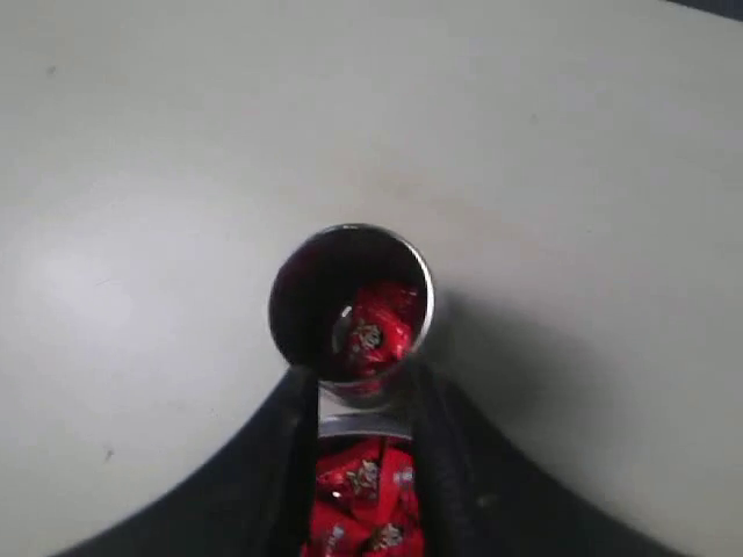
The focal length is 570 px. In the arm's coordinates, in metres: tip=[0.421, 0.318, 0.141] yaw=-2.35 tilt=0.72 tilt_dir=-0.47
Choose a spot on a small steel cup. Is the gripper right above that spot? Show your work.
Small steel cup: at (346, 258)
Where the gripper would land: (448, 430)
Gap right in the image ≈ -0.036 m
Gap up in the image ≈ 0.070 m
Image right, in the arm's axes = (cos(yaw), sin(yaw)) = (cos(-2.35), sin(-2.35)) = (-0.703, -0.711)
Image up, in the arm's axes = (-sin(yaw), cos(yaw)) = (0.711, -0.703)
Move = gap right × image right + gap up × image up = -0.036 × (-0.703, -0.711) + 0.070 × (0.711, -0.703) = (0.075, -0.024) m
Target = tip + move = (0.421, 0.318) + (0.075, -0.024) = (0.496, 0.294) m
Length of the move = √(0.075² + (-0.024)²) = 0.079 m
Lined up (within 0.02 m)? 0.079 ≥ 0.02, so no
